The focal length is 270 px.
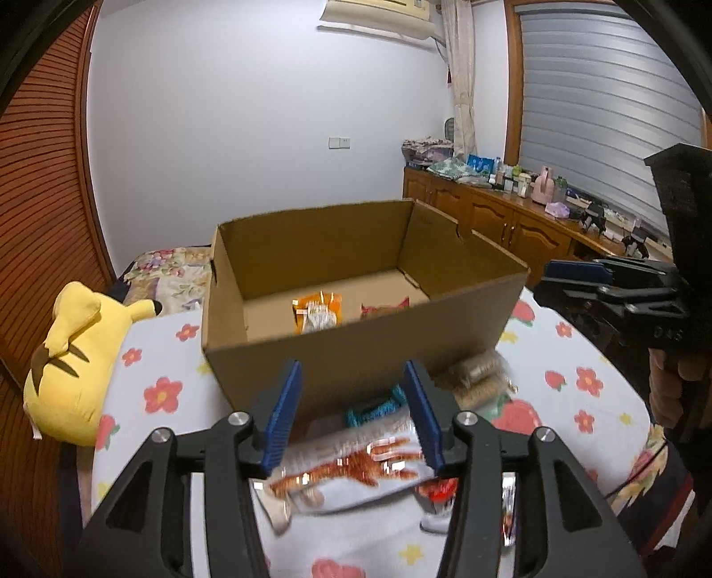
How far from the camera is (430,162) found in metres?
1.897

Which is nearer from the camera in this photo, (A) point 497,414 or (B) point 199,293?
(A) point 497,414

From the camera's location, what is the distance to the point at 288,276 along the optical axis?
15.80 inches

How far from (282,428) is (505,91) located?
225.6 cm

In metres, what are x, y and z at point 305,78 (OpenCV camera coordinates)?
(-0.346, -1.545, 1.473)

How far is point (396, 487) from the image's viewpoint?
0.558ft

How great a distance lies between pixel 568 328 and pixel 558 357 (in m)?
0.085

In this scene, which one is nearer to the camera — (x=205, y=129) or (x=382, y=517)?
(x=382, y=517)

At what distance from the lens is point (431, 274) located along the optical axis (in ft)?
1.311

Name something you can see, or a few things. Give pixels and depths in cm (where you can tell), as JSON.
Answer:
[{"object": "bed", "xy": [147, 356], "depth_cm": 28.3}, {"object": "yellow plush toy", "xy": [76, 356]}, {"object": "open cardboard box", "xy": [356, 351], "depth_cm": 19.6}]

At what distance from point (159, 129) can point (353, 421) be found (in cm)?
210.3

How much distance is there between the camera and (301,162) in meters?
1.842

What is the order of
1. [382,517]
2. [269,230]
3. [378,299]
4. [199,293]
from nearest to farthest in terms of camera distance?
[382,517] → [269,230] → [378,299] → [199,293]

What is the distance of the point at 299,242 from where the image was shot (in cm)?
38.3

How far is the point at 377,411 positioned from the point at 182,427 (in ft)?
0.650

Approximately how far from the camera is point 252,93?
1405 millimetres

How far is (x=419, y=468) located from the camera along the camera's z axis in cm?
18.0

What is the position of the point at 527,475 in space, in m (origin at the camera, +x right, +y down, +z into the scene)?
(0.050, 0.052, 0.053)
